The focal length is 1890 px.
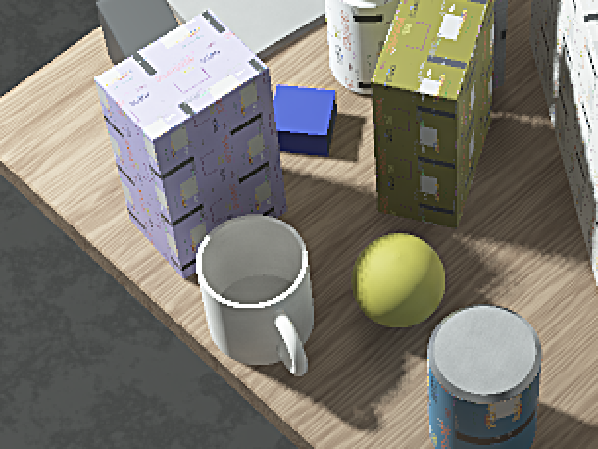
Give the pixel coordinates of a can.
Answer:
[483, 387]

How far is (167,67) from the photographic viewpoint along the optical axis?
128.1cm

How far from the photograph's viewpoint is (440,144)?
1316 mm

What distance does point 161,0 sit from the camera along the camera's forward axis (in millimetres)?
1454

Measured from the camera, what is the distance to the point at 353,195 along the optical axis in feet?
4.665

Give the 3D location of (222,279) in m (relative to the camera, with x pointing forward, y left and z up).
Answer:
(1.365, 0.055, -0.039)

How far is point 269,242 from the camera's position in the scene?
1.344 meters

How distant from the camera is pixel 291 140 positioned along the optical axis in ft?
4.704

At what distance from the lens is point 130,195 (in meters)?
1.379

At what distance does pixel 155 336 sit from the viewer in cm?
241.0
